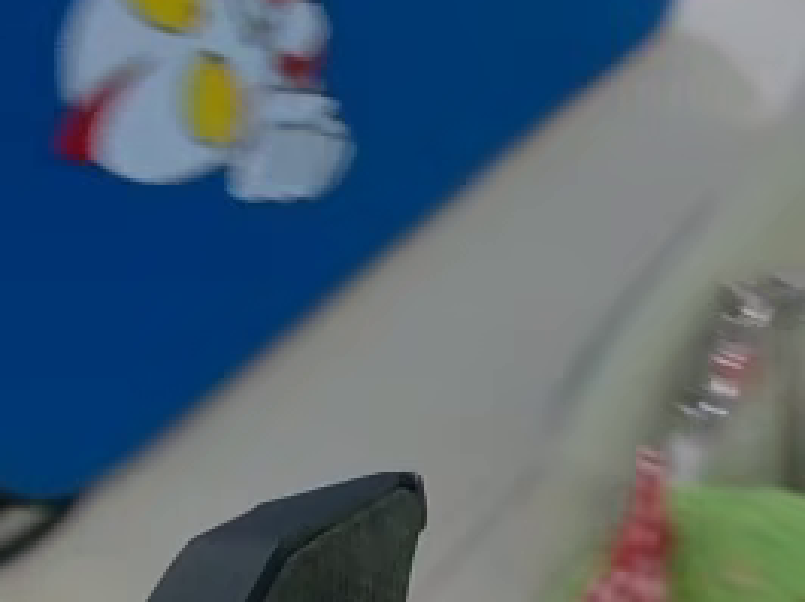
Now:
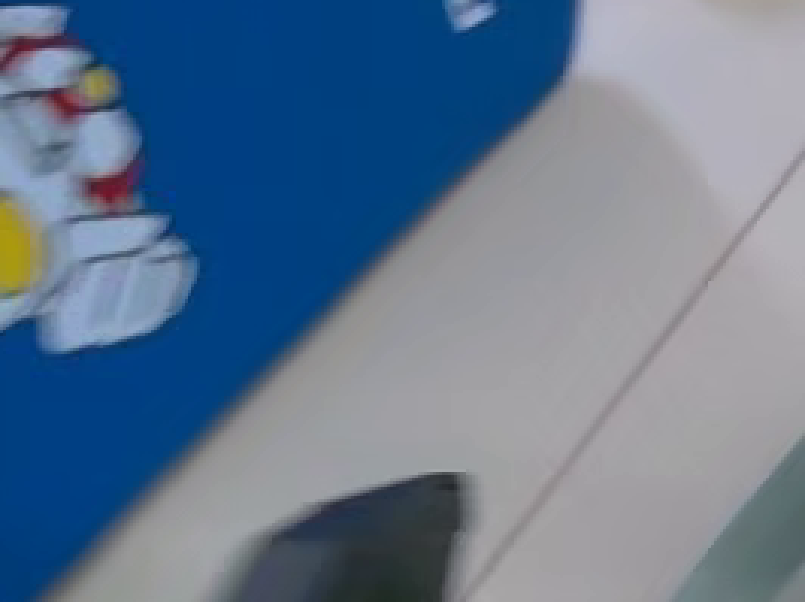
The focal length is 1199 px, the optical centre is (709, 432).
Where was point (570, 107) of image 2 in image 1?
[668, 56]
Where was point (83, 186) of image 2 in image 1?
[280, 61]
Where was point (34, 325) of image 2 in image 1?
[226, 173]
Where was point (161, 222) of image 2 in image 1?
[334, 105]
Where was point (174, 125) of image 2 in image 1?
[356, 23]
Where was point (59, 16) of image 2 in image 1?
out of view
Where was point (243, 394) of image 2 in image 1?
[370, 264]
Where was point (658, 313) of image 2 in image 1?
hidden
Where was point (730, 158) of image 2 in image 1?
out of view
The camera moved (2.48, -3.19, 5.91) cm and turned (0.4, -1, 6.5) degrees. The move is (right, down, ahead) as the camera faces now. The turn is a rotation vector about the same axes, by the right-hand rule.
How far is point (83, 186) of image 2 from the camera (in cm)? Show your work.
In image 1: (280, 61)
Lens distortion: too large to triangulate
Estimated depth ≈ 30.2 cm
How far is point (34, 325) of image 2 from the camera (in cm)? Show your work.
In image 1: (226, 173)
Lens distortion: too large to triangulate
Estimated depth ≈ 30.1 cm
